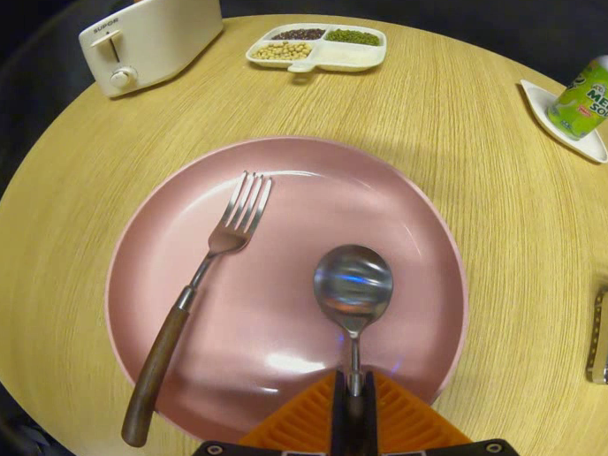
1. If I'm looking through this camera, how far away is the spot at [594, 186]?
About 20.6 cm
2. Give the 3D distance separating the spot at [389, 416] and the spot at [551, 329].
About 17.1 cm
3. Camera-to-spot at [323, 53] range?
About 27.9 cm
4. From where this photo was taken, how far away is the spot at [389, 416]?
About 8.4 cm
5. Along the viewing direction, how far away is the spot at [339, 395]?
About 10.6 cm
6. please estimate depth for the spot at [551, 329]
About 14.8 cm
